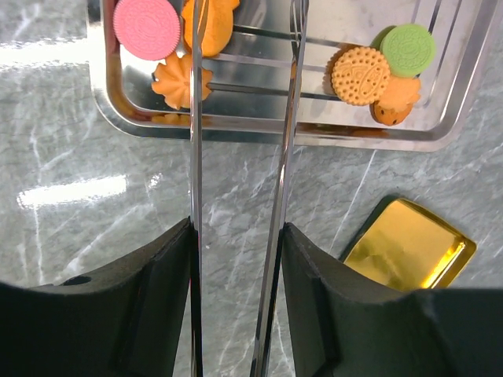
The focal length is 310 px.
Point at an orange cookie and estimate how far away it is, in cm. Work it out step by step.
Pixel: (360, 72)
Endpoints: (332, 76), (389, 76)
Size in the image = 389 - 332 = 57 px
True size ≈ 4.6 cm
Depth = focal length * true size / size in the image = 310 * 4.6 / 57 = 25.0 cm
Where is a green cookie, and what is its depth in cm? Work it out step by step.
Pixel: (407, 47)
Endpoints: (398, 26), (420, 72)
Size in the image = sqrt((420 - 398)^2 + (72 - 26)^2) = 51 px
True size ≈ 4.4 cm
Depth = focal length * true size / size in the image = 310 * 4.4 / 51 = 26.7 cm
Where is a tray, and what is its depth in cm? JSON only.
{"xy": [244, 110], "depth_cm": 26.2}
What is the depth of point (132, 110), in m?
0.236
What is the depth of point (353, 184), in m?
0.322
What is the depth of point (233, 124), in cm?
25.9
